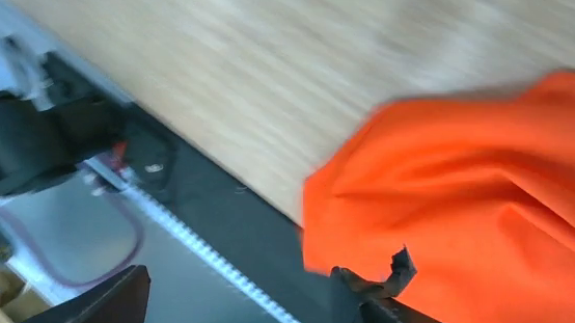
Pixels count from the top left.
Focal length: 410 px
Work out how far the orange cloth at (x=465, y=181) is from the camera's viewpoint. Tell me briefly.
Close to 0.280m.
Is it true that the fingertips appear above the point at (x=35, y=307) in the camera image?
Yes.
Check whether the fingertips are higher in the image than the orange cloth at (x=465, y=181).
No.
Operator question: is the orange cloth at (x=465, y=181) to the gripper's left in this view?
no
